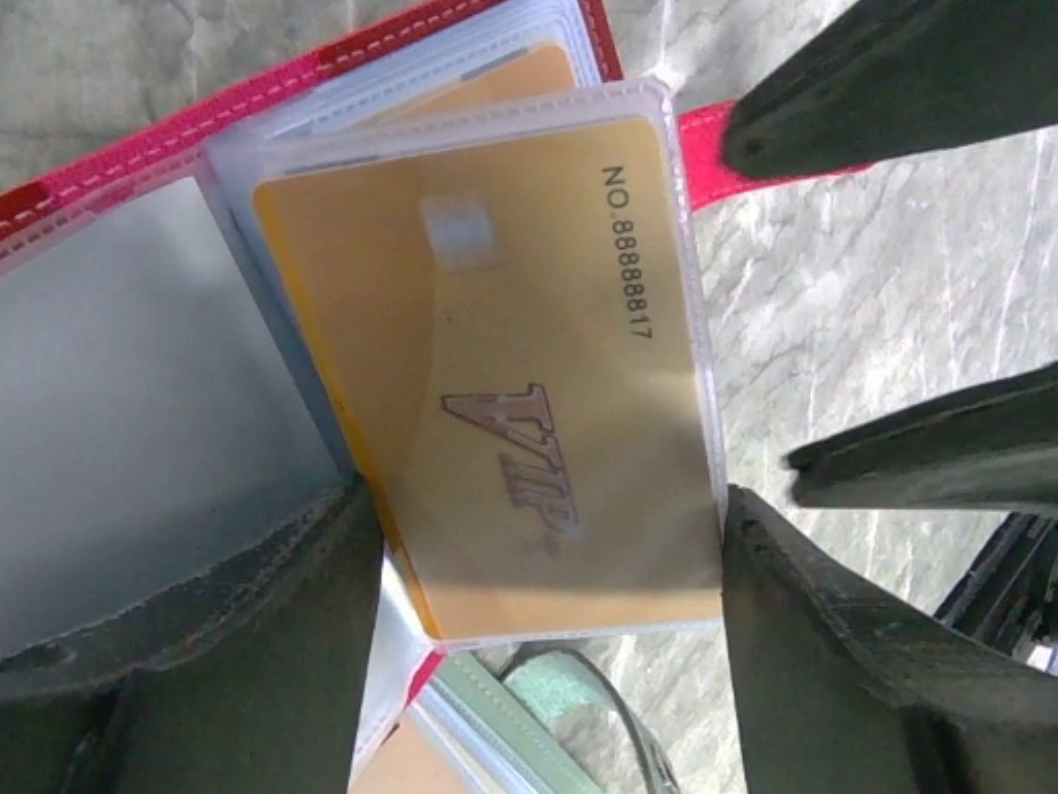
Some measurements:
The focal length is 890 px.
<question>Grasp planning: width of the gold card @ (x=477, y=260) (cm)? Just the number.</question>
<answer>5.3</answer>
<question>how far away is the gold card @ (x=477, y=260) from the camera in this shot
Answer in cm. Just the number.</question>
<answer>11.9</answer>
